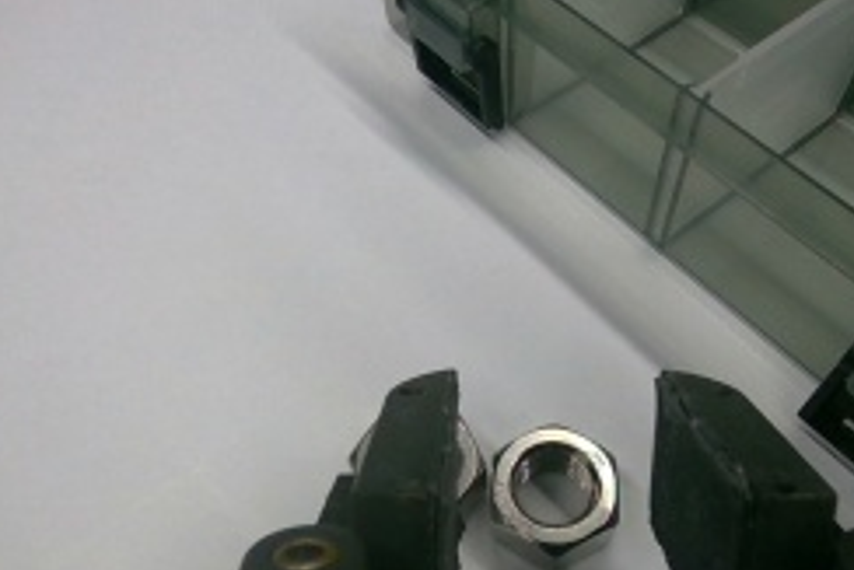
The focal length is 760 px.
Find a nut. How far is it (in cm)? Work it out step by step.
Position in the image: (551, 491)
Endpoints: (554, 428), (554, 568)
Size in pixels = 568 - 428 = 140 px
Physical size ~ 2.3 cm
Depth = focal length * physical size / size in pixels = 760 * 2.3 / 140 = 12.5 cm
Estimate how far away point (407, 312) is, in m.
0.156
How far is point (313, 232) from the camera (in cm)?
16.6
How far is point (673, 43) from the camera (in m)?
0.192
